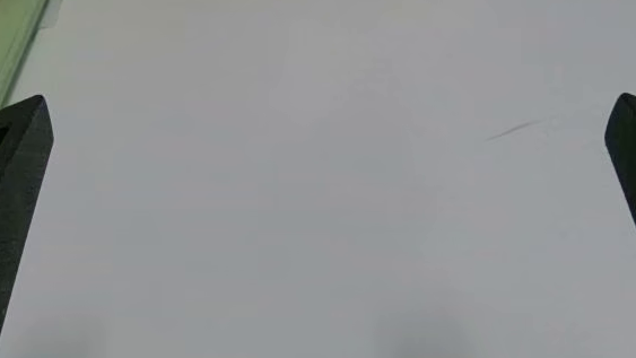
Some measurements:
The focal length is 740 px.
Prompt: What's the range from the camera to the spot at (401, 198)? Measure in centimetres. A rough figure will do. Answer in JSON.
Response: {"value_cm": 25}

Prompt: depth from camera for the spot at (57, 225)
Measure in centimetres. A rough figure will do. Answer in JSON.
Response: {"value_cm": 24}

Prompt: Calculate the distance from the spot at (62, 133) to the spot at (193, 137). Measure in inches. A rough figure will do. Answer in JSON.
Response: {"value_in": 2}

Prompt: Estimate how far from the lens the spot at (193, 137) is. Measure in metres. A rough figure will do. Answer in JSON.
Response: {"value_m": 0.27}

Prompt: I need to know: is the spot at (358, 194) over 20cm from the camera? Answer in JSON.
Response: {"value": true}

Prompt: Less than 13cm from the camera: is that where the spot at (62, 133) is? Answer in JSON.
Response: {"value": false}

